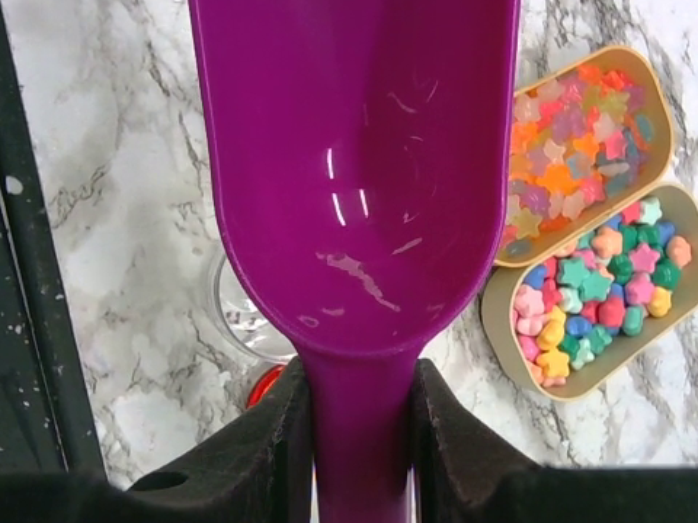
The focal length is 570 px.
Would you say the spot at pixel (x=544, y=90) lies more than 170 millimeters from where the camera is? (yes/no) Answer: yes
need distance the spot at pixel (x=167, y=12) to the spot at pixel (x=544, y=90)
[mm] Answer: 240 millimeters
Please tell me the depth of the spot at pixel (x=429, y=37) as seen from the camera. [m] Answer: 0.109 meters
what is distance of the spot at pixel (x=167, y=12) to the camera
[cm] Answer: 33.3 centimeters
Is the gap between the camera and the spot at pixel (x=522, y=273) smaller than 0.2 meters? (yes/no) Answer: no
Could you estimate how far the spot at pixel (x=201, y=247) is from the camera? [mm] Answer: 338 millimeters
